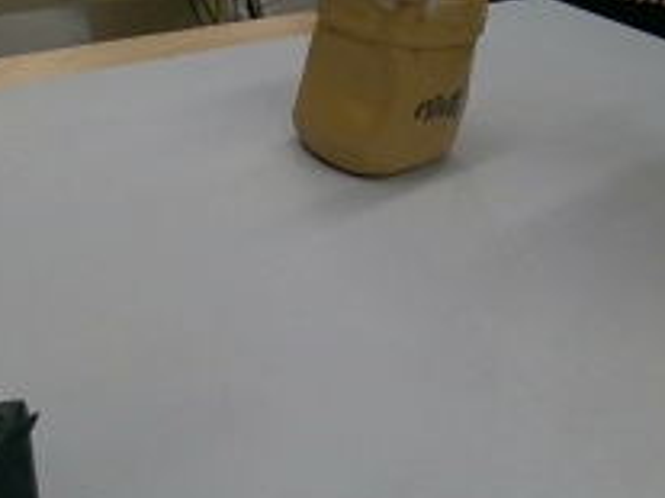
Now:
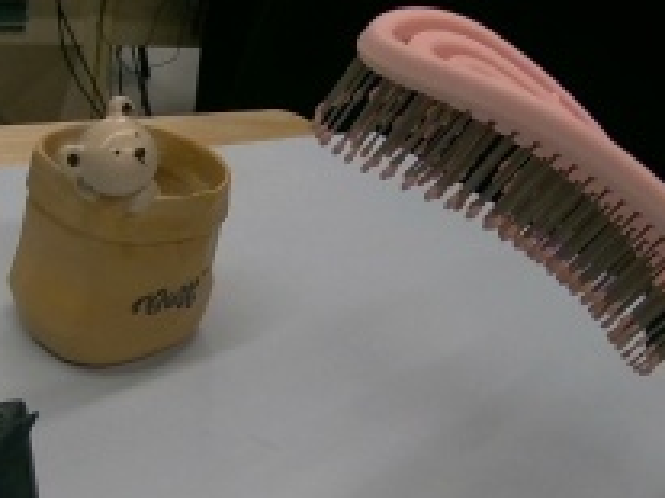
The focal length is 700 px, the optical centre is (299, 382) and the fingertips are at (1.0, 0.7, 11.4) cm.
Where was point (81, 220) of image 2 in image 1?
[379, 27]
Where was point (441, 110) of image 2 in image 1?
out of view
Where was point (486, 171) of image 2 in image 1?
out of view
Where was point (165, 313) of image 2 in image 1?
[437, 120]
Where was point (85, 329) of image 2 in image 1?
[372, 138]
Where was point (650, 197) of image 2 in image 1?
out of view
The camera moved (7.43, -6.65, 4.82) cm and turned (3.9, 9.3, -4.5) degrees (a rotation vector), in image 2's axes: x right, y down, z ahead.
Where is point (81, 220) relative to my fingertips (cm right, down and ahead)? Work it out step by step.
In image 1: (379, 27)
Lens distortion: small
With the camera's turn undone = (379, 27) rotated by (-3.9, -9.3, 4.5) degrees = (289, 90)
Disparity in x = 289 − 81 = 208 px
Pixels from centre = 289 − 299 = -10 px
Depth = (focal length × move right − pixels from centre × move ahead) ÷ disparity = (700 × 7.43 − (-10) × 4.82) ÷ 208 = (5201 − (-48.2)) ÷ 208 = 5249.2 ÷ 208 = 25.2 cm
Right of the camera = (x − centre x) × depth ÷ focal length = (81 − 299) × 25.2 ÷ 700 = -7.8 cm
Down from the camera = (y − centre y) × depth ÷ focal length = (220 − 382) × 25.2 ÷ 700 = -5.8 cm
From the fingertips = (right, down, depth) − fingertips = (-7.8, -5.8, 25.2) − (1.0, 0.7, 11.4) = (-8.8, -6.5, 13.8) cm
Between the fingers? no
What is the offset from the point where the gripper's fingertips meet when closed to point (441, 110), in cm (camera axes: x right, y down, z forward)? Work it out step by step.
In image 1: out of view, so can't triangulate
Estimated depth ≈ 15.2 cm
Right of the camera = (x − centre x) × depth ÷ focal length = (441 − 299) × 15.2 ÷ 700 = 3.1 cm
Down from the camera = (y − centre y) × depth ÷ focal length = (110 − 382) × 15.2 ÷ 700 = -5.9 cm
From the fingertips = (right, down, depth) − fingertips = (3.1, -5.9, 15.2) − (1.0, 0.7, 11.4) = (2.1, -6.6, 3.8) cm
Between the fingers? no
